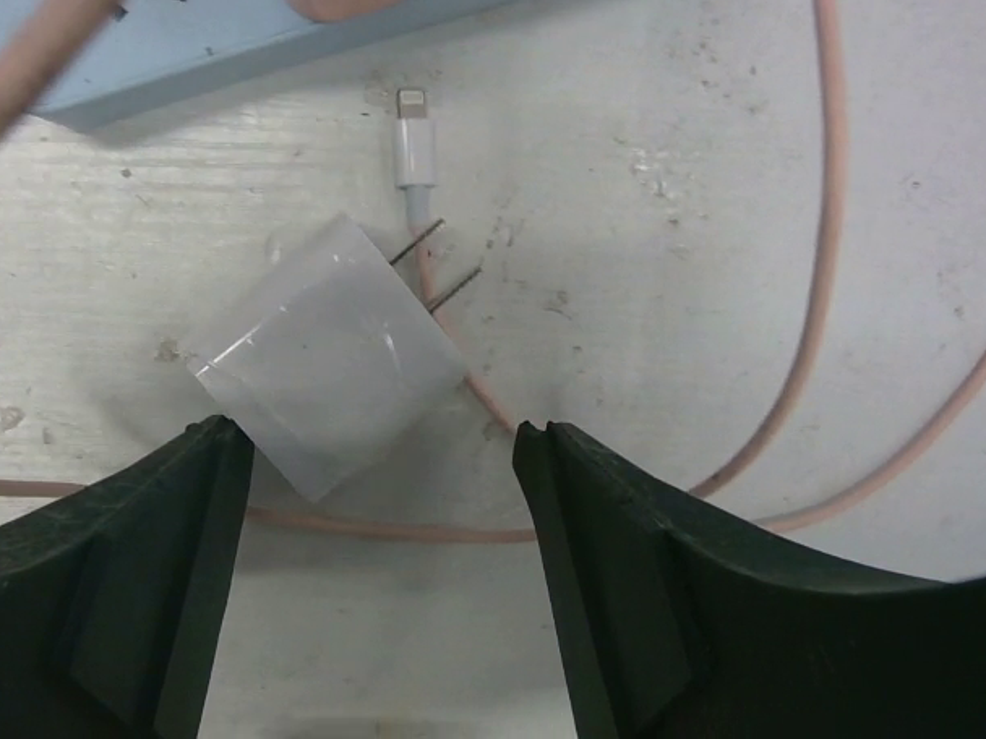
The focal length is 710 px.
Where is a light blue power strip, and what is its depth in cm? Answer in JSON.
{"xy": [190, 46], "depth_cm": 12.2}
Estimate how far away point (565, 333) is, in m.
0.169
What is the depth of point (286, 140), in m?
0.153
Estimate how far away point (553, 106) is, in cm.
16.1
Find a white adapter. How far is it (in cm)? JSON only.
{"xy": [323, 358], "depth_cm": 13.4}
